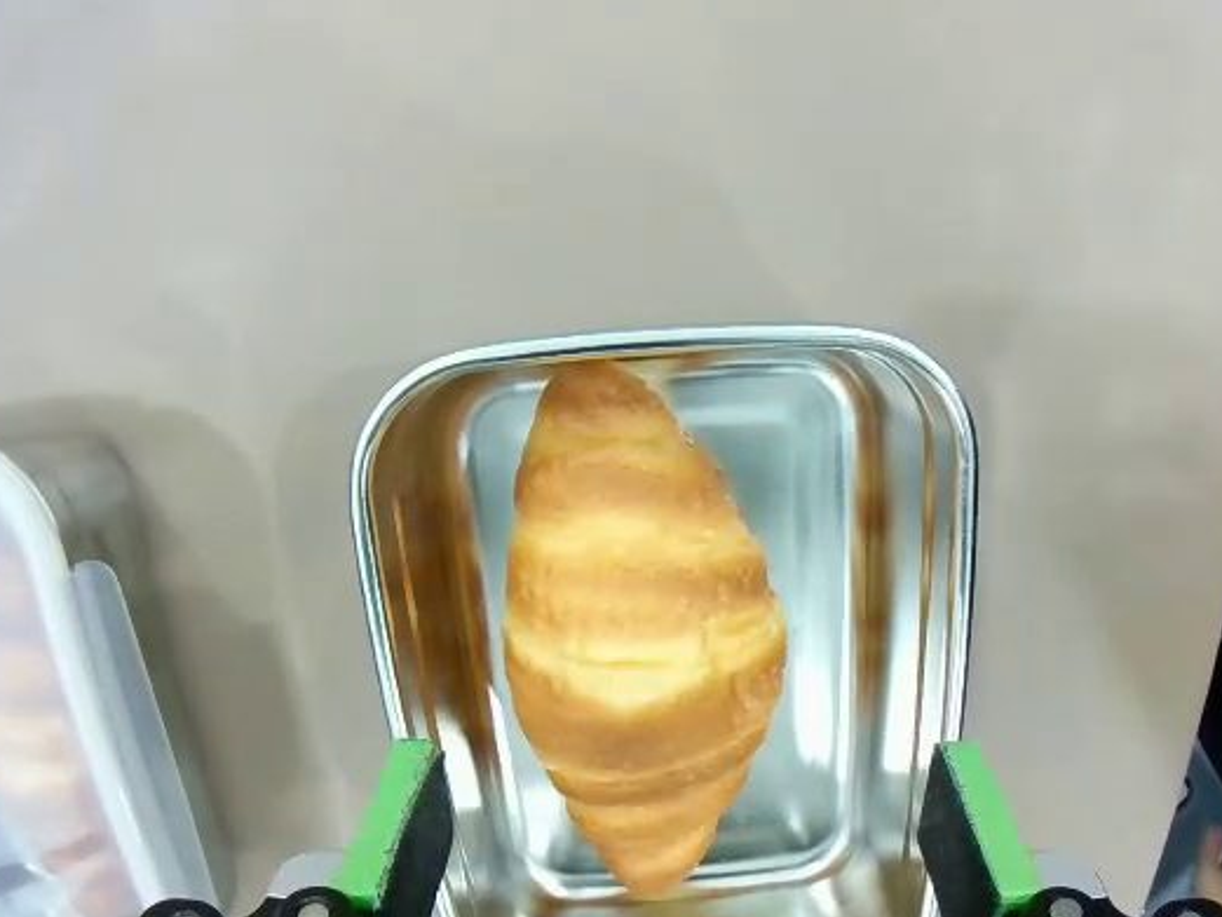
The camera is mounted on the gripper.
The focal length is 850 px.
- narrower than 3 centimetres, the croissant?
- no
